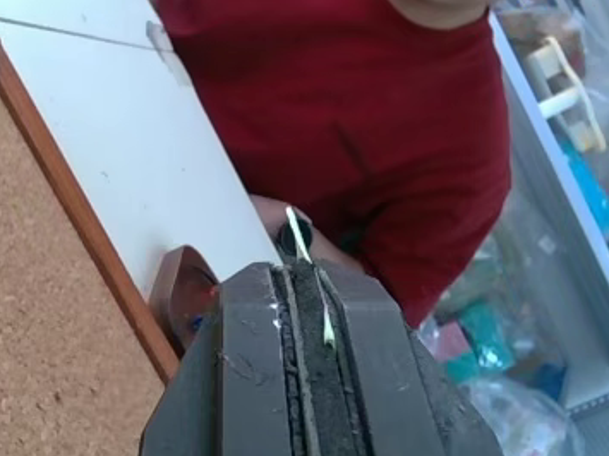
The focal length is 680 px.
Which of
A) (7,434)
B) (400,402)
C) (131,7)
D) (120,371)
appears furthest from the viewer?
(131,7)

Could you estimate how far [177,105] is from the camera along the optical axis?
0.590 metres

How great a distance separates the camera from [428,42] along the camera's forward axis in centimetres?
72.1

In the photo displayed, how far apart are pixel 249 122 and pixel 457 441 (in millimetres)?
681

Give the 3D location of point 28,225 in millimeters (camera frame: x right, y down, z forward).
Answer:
(-96, -1, 228)

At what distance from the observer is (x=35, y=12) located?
0.352 m

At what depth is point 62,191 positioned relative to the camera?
0.261 m

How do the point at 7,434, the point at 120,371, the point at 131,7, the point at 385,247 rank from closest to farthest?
the point at 7,434 < the point at 120,371 < the point at 131,7 < the point at 385,247

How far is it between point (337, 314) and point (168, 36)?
688 millimetres

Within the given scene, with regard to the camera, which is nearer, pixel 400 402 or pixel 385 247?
pixel 400 402

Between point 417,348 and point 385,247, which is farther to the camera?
point 385,247

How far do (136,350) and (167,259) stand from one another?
101mm

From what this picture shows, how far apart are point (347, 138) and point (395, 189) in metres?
0.090

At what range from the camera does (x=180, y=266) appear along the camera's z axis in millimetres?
351

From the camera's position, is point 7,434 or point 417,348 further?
point 7,434

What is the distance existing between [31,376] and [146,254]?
0.158 metres

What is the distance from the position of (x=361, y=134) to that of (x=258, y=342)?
0.687 meters

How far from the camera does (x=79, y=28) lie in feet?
1.346

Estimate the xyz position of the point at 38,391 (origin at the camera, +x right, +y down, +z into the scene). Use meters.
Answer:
(-0.078, 0.048, 0.193)

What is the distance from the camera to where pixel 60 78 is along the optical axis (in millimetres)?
346

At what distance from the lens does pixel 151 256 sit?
1.159 feet

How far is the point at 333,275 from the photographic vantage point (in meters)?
0.086

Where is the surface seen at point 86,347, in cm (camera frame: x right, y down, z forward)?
(-7.6, 4.2, 23.0)
